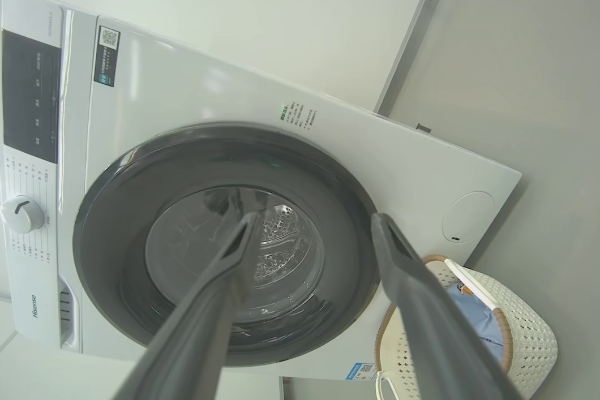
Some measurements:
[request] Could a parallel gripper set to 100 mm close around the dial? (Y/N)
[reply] Y
